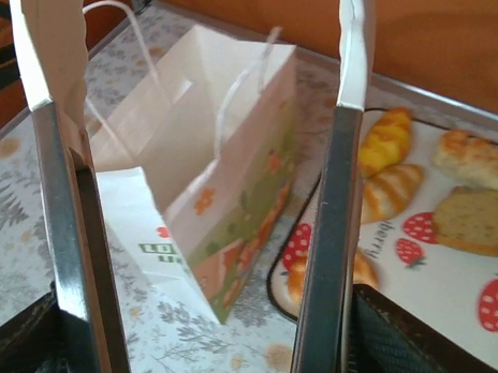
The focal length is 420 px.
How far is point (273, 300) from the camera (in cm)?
51.7
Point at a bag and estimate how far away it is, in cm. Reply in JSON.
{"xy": [193, 153], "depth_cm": 50.1}
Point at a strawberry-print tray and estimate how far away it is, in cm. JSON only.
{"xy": [466, 295], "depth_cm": 48.7}
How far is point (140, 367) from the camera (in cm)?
50.5
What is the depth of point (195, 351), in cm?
50.5
